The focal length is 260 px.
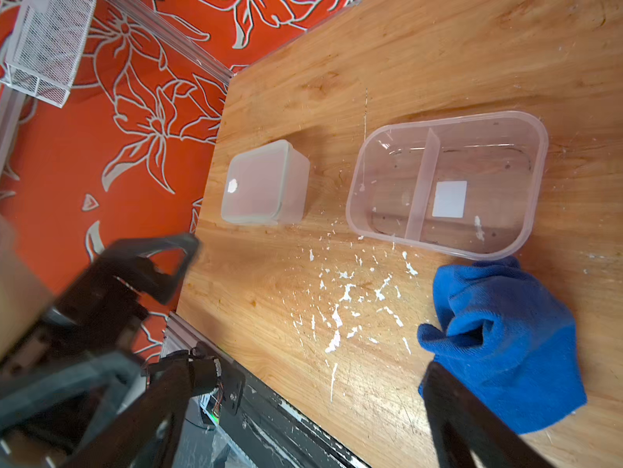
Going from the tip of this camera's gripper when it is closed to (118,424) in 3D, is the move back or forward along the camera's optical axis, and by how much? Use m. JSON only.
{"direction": "back", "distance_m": 0.029}

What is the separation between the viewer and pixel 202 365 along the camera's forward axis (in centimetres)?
54.5

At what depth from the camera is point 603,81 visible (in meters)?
0.263

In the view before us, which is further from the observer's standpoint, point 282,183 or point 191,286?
point 191,286

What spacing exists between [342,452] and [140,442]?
38.5 cm

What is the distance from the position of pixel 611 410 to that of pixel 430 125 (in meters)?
0.298

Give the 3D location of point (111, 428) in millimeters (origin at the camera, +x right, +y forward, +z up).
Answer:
(-50, 66, -46)

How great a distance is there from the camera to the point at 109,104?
648mm

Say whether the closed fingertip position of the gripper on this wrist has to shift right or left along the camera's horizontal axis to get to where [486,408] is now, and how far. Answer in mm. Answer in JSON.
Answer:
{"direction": "right", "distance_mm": 49}

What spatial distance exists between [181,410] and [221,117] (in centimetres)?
86.5

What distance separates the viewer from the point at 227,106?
80.4 centimetres

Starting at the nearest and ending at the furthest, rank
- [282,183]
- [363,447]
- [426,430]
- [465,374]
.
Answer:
[465,374]
[426,430]
[363,447]
[282,183]

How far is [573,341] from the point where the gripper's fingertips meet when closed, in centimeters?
26.6

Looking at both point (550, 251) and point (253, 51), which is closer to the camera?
point (550, 251)

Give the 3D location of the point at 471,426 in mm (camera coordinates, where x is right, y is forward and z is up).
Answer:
(42, 71, -47)

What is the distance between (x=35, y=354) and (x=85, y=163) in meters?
0.662

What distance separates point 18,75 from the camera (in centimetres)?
48.7

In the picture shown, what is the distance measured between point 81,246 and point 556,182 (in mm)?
892

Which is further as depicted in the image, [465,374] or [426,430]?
[426,430]

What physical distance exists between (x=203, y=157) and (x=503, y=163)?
2.601 ft

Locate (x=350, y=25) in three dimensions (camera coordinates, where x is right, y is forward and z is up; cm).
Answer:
(7.8, 51.6, 38.8)

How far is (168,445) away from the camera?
0.083m

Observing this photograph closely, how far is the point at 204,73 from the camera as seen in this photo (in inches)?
32.25

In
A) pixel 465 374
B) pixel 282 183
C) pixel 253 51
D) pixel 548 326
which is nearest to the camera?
pixel 548 326

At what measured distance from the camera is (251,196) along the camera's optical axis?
19.51 inches

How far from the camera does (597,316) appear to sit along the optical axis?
0.780 ft

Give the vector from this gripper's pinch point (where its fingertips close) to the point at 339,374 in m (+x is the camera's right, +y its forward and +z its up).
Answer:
(0.042, 0.293, -0.143)
